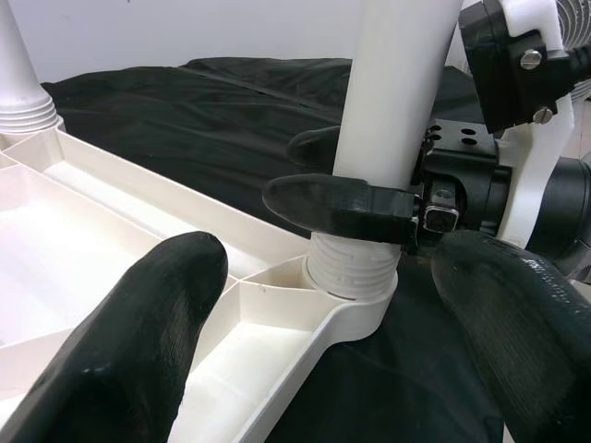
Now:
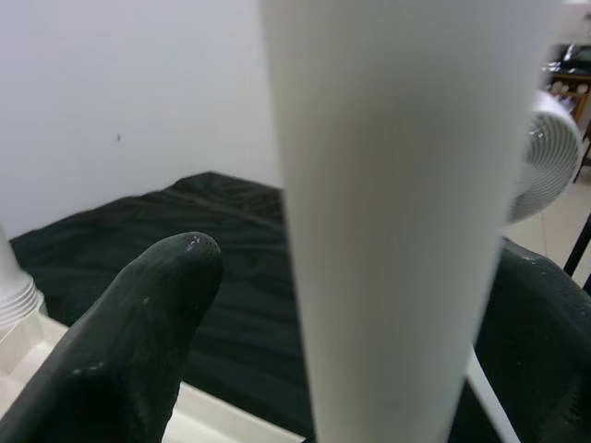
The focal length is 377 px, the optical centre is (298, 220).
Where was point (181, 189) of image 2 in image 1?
[193, 67]
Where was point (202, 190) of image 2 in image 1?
[214, 67]
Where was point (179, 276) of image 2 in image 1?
on the gripper
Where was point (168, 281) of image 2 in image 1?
on the gripper
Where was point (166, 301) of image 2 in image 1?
on the gripper
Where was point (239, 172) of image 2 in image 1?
[252, 52]
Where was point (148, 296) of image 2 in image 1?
on the gripper
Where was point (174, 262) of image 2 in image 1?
on the gripper
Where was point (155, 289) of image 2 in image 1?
on the gripper
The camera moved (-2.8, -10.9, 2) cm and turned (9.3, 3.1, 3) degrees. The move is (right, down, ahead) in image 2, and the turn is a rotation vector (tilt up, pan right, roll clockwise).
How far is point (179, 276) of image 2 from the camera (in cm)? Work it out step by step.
Same point in image 1: it moves with the camera, so can't triangulate
Estimated depth ≈ 7.4 cm
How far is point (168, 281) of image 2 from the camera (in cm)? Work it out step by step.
Same point in image 1: it moves with the camera, so can't triangulate
Estimated depth ≈ 7.2 cm
